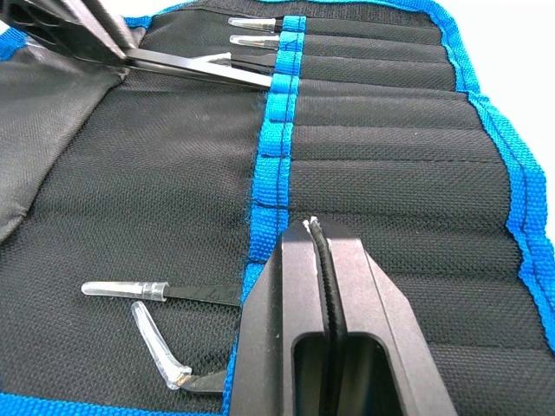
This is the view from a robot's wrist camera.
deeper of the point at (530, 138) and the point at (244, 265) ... the point at (530, 138)
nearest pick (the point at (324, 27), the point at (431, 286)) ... the point at (431, 286)
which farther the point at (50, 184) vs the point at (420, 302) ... the point at (50, 184)
